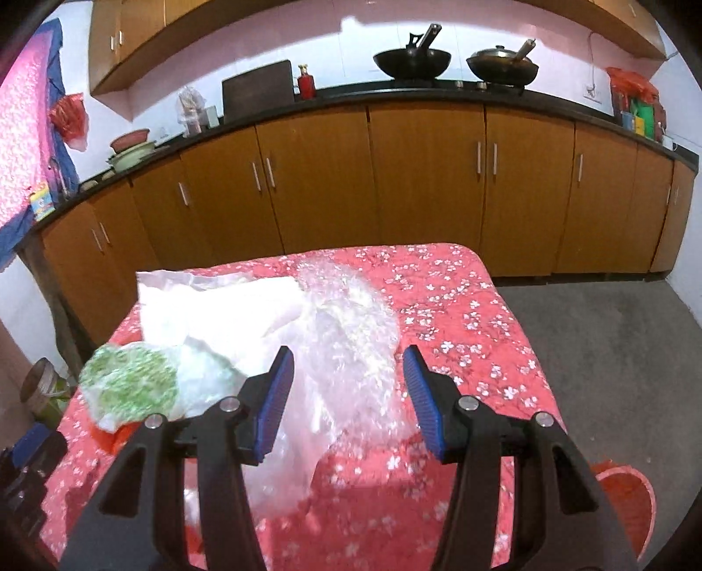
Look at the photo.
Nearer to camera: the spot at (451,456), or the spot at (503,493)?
the spot at (451,456)

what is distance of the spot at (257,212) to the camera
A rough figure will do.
98 cm

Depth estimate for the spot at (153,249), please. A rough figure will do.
114 cm

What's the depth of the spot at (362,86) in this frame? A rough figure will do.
107 cm

